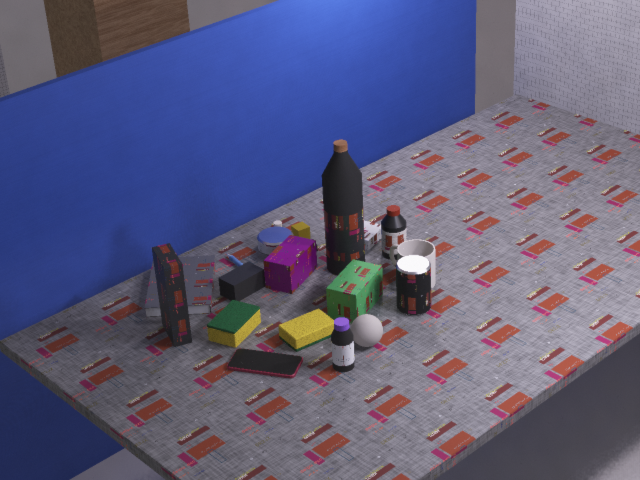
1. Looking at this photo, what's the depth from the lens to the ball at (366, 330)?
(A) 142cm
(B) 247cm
(B) 247cm
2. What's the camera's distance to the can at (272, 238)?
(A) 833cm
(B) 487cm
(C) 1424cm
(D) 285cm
(D) 285cm
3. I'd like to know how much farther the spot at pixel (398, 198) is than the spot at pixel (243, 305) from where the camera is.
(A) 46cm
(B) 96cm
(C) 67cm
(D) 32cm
(A) 46cm
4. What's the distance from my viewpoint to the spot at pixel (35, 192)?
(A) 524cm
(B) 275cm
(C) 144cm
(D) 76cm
(B) 275cm
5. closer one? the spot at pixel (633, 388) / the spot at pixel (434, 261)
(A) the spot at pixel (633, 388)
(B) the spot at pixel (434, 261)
(B) the spot at pixel (434, 261)
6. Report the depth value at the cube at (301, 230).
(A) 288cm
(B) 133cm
(A) 288cm
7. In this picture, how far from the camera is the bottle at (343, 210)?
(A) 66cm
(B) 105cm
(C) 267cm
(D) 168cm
(C) 267cm
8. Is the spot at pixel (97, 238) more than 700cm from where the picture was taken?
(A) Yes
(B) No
(B) No
